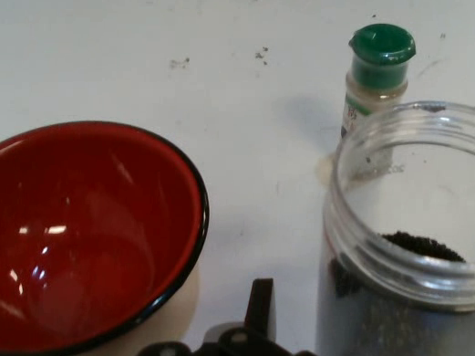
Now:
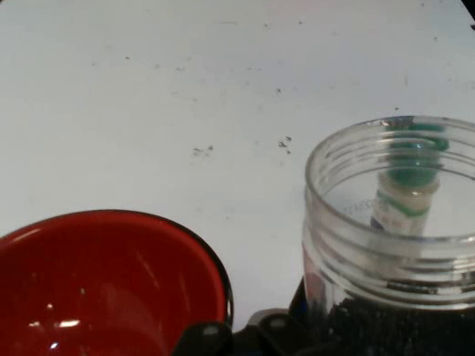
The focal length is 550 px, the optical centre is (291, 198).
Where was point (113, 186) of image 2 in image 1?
[91, 99]
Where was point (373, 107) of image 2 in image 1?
[351, 15]
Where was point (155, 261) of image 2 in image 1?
[135, 171]
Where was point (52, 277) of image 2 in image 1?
[37, 188]
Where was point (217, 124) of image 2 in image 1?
[193, 35]
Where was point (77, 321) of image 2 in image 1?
[65, 228]
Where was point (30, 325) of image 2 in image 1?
[20, 232]
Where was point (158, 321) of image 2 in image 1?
[141, 227]
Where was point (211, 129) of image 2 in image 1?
[187, 40]
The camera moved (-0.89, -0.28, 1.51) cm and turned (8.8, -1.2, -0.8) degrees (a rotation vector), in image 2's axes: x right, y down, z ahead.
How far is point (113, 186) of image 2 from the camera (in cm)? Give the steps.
Same point in image 1: (91, 99)
Lens distortion: small
Corrected for the turn = (91, 99) rotated by (-8.8, 1.2, 0.8) degrees = (108, 182)
Parallax in x = 108 - 113 = -5 px, too small to triangulate
Depth ≈ 43.8 cm
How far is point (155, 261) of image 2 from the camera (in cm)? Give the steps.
Same point in image 1: (135, 171)
Lens distortion: small
Corrected for the turn = (135, 171) rotated by (-8.8, 1.2, 0.8) degrees = (147, 254)
Parallax in x = 147 - 155 = -8 px, too small to triangulate
Depth ≈ 31.9 cm
